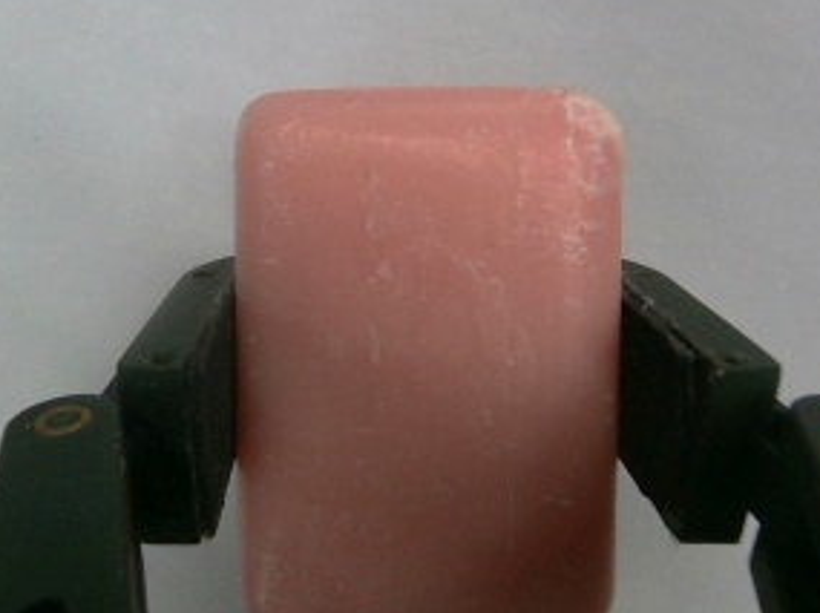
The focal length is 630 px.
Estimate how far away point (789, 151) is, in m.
0.12
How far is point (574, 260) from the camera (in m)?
0.08
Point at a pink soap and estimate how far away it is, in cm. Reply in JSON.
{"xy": [430, 280], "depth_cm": 7.8}
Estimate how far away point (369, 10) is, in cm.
12.2
